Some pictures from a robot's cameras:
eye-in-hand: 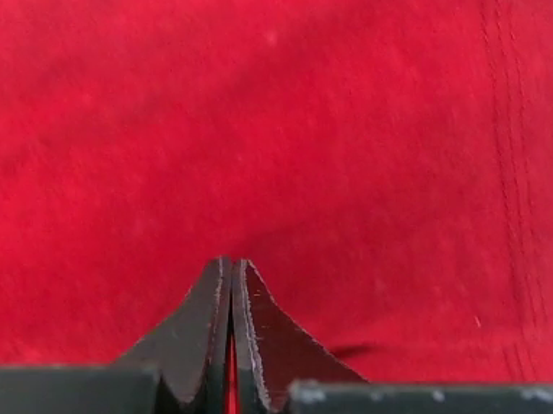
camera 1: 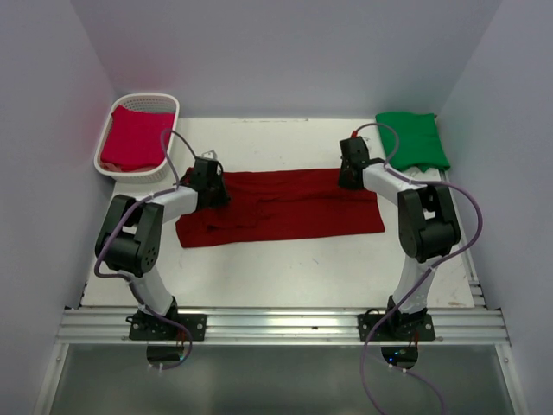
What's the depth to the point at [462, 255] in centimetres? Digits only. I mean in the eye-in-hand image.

16.4

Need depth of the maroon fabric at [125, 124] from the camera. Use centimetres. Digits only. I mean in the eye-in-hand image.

16.1

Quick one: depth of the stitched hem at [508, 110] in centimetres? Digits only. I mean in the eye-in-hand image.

15.8

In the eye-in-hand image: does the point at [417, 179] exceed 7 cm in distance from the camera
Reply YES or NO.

YES

